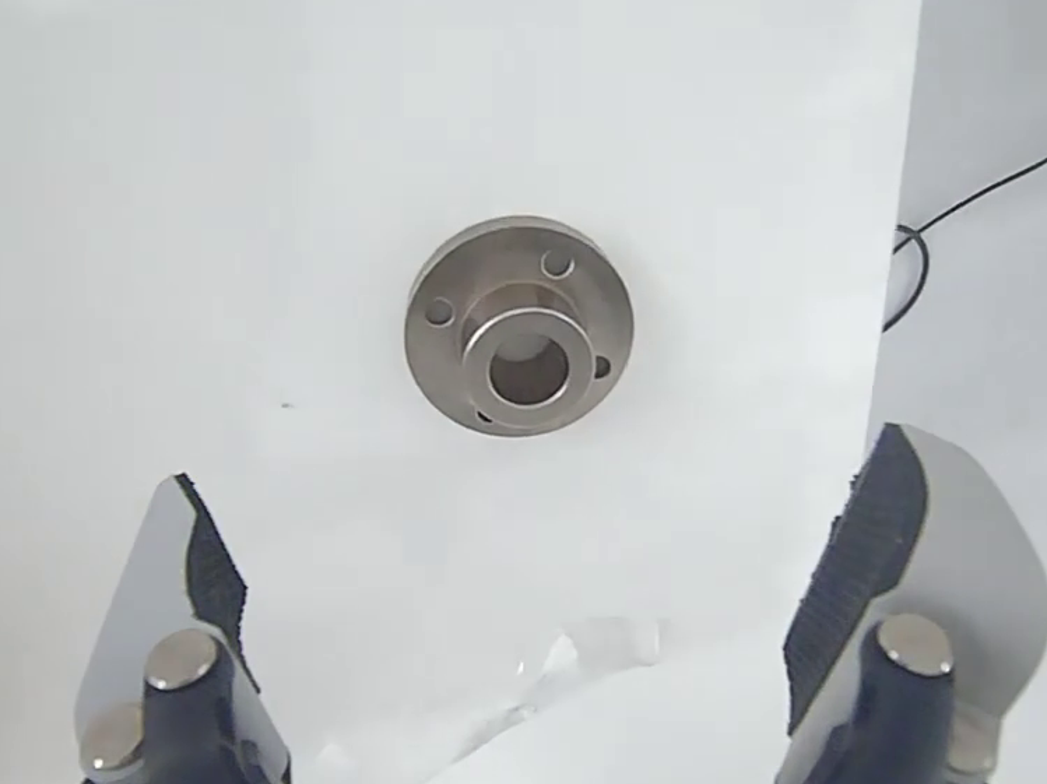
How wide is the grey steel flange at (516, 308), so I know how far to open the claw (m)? 0.053
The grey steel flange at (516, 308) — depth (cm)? 14.5
